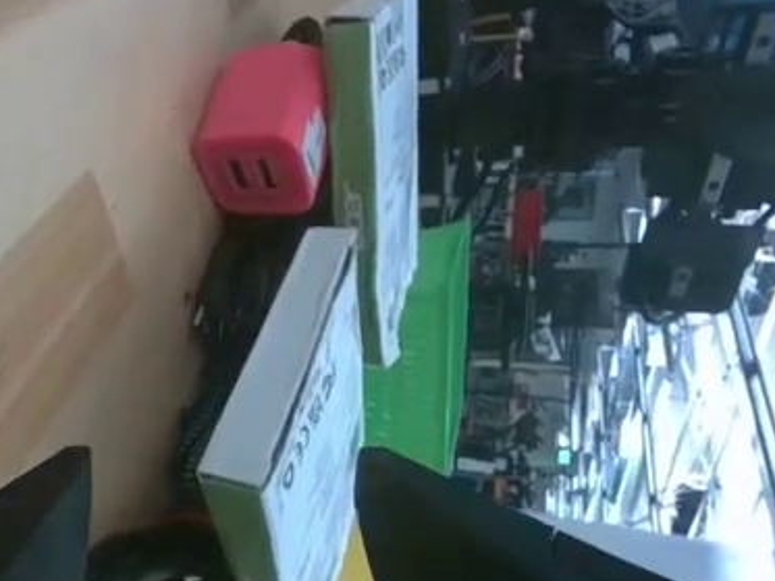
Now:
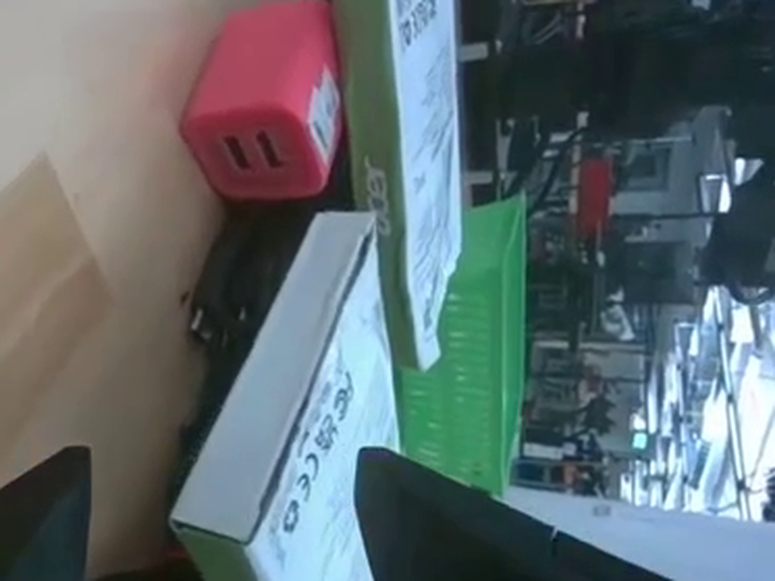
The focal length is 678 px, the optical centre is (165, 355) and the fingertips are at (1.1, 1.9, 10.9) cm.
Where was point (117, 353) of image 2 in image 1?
[136, 340]
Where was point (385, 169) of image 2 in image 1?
[361, 193]
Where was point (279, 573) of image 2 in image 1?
[279, 522]
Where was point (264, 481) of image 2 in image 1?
[274, 441]
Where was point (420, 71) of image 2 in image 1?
[391, 111]
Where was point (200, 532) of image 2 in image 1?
[221, 481]
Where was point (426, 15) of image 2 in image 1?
[398, 64]
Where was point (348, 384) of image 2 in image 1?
[332, 371]
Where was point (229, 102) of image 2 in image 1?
[236, 131]
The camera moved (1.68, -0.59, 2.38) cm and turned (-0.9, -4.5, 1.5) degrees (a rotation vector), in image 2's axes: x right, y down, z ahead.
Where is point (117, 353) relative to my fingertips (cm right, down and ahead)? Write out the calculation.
Match in image 1: (136, 340)
Lens distortion: small
With the camera's turn undone = (136, 340) rotated by (0.9, 4.5, -1.5) degrees = (189, 329)
Disparity in x = 189 - 117 = 72 px
Pixels from centre = 189 - 165 = 24 px
Depth = (focal length * move right - pixels from centre * move ahead) / disparity = (678 * 1.68 - 24 * 2.38) / 72 = (1139.04 - 57.12) / 72 = 1081.92 / 72 = 15.0 cm
Right of the camera = (x - centre x) * depth / focal length = (117 - 165) * 15.0 / 678 = -1.1 cm
Down from the camera = (y - centre y) * depth / focal length = (353 - 355) * 15.0 / 678 = 0.0 cm
Offset = (right, down, depth) - fingertips = (-1.1, 0.0, 15.0) - (1.1, 1.9, 10.9) = (-2.2, -1.9, 4.1) cm
Between the fingers? no
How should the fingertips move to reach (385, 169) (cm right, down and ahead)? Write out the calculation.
Match in image 1: (361, 193)
Lens distortion: small
With the camera's turn undone = (361, 193) rotated by (0.9, 4.5, -1.5) degrees = (416, 171)
Disparity in x = 416 - 385 = 31 px
Pixels from centre = 416 - 165 = 251 px
Depth = (focal length * move right - pixels from centre * move ahead) / disparity = (678 * 1.68 - 251 * 2.38) / 31 = (1139.04 - 597.38) / 31 = 541.66 / 31 = 17.5 cm
Right of the camera = (x - centre x) * depth / focal length = (385 - 165) * 17.5 / 678 = 5.7 cm
Down from the camera = (y - centre y) * depth / focal length = (169 - 355) * 17.5 / 678 = -4.8 cm
Offset = (right, down, depth) - fingertips = (5.7, -4.8, 17.5) - (1.1, 1.9, 10.9) = (4.6, -6.7, 6.6) cm
Between the fingers? no
